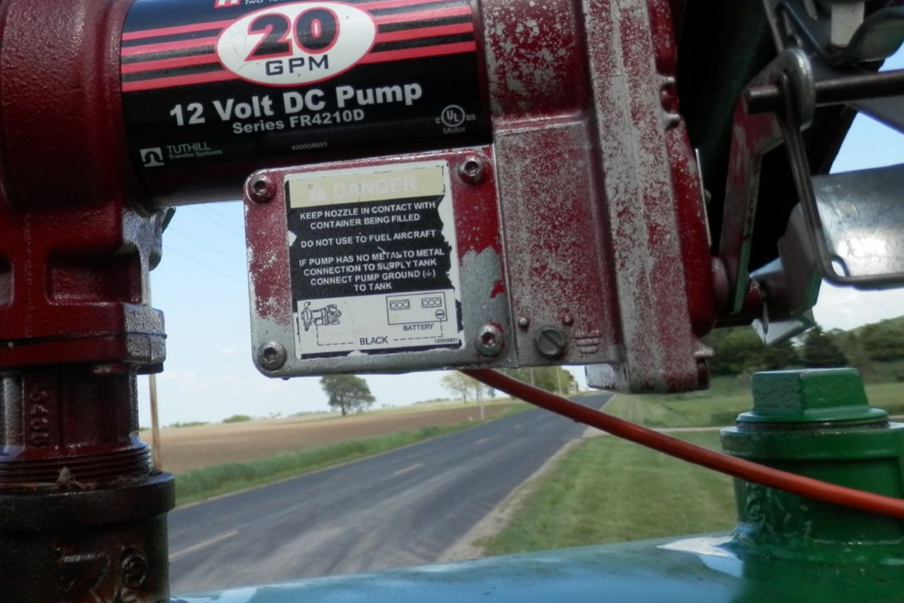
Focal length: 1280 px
Q1. How wide is the danger warning label, so I know how far to open the claw in inches?
A1. 2.8 inches

Q2. Length of the straight line joining the danger warning label at (372, 261) and the green hex fitting at (824, 453) in inches?
A2. 9.6 inches

Q3. What is the depth value of the green hex fitting in inches?
A3. 22.4 inches

